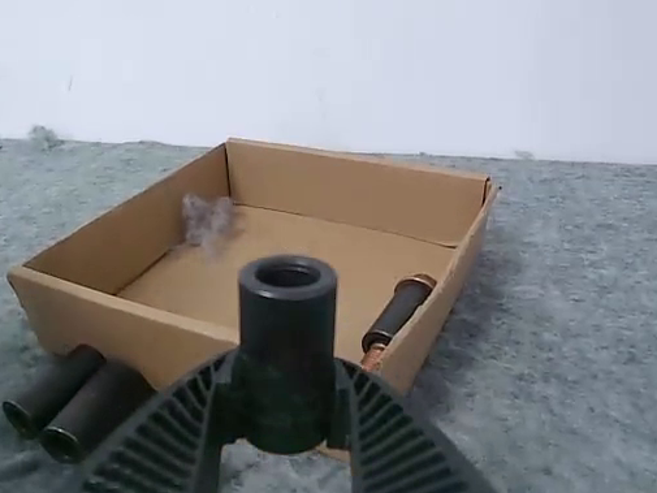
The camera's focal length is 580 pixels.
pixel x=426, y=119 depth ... 412 millimeters.
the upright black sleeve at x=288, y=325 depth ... 105 millimeters.
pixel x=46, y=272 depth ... 244 millimeters.
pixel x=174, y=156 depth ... 463 millimeters.
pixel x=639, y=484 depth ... 178 millimeters.
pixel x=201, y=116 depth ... 469 millimeters.
